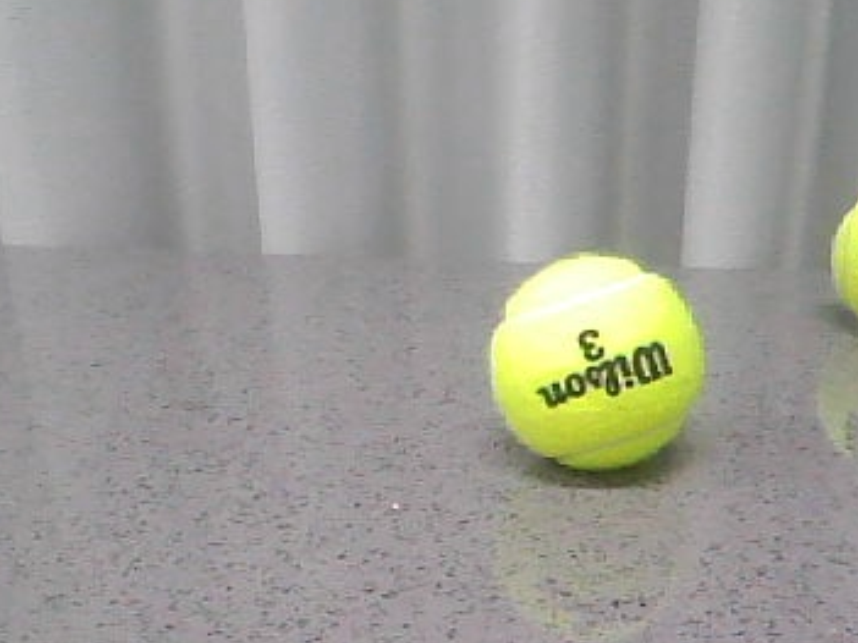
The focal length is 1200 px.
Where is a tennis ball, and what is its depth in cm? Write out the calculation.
Location: (595, 350)
Edge pixels: (504, 317), (690, 410)
Size in pixels = √((690 − 504)² + (410 − 317)²) = 208 px
True size ≈ 6.5 cm
Depth = focal length × true size ÷ size in pixels = 1200 × 6.5 ÷ 208 = 37.5 cm
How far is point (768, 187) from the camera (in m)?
0.642
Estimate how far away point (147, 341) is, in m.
0.521
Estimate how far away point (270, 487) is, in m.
0.382
